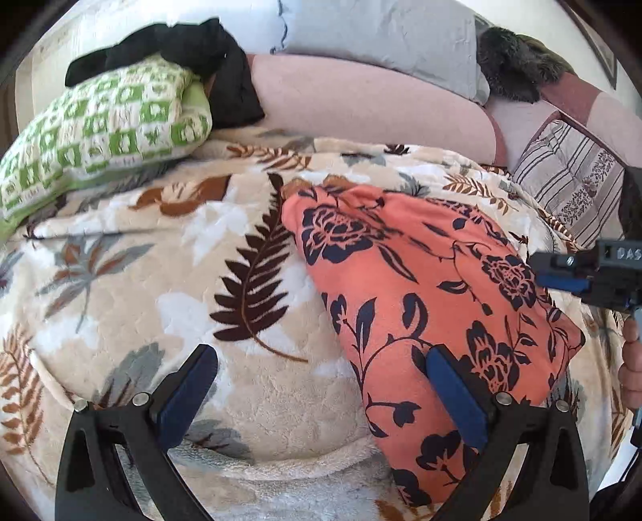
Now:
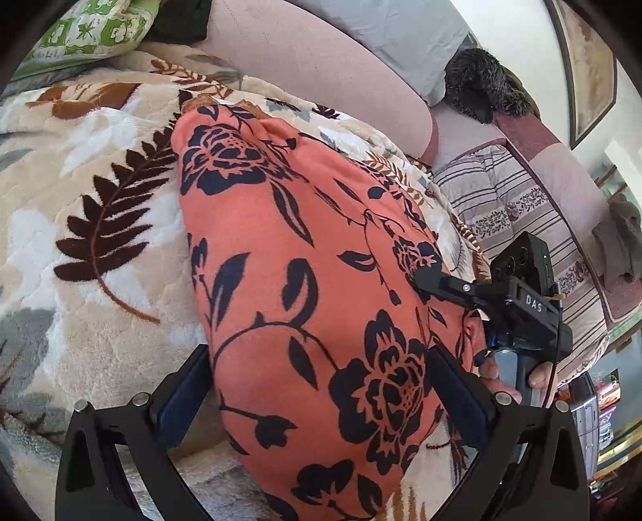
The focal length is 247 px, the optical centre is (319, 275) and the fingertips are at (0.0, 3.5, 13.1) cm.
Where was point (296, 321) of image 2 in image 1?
[414, 334]
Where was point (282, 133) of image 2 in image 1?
[370, 195]
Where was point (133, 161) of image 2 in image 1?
[255, 244]
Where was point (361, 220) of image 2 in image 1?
[450, 254]
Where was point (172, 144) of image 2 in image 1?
[283, 224]
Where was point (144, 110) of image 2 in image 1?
[244, 196]
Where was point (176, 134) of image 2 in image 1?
[286, 216]
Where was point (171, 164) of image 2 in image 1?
[287, 240]
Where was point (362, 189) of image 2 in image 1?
[447, 224]
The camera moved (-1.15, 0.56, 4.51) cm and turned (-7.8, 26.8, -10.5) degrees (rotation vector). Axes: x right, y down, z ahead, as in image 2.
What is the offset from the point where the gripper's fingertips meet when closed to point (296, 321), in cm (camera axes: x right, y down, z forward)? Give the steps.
Match in image 1: (414, 334)
Lens distortion: too large to triangulate
Depth ≈ 8.0 cm
Right of the camera = (x − centre x) × depth ÷ focal length = (296 − 319) × 8.0 ÷ 247 = -0.7 cm
Down from the camera = (y − centre y) × depth ÷ focal length = (321 − 275) × 8.0 ÷ 247 = 1.5 cm
From the fingertips = (right, down, depth) − fingertips = (-0.7, 1.5, 8.0) − (0.0, 3.5, 13.1) = (-0.7, -2.0, -5.1) cm
If I closed now, would that point be between the fingertips? no
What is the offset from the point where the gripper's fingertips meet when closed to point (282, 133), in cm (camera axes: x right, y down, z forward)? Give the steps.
Match in image 1: (370, 195)
Lens distortion: too large to triangulate
Depth ≈ 17.0 cm
Right of the camera ≈ -3.0 cm
Down from the camera ≈ -11.3 cm
From the fingertips = (right, down, depth) − fingertips = (-3.0, -11.3, 17.0) − (0.0, 3.5, 13.1) = (-3.0, -14.8, 3.9) cm
If I closed now, would that point be between the fingertips? no
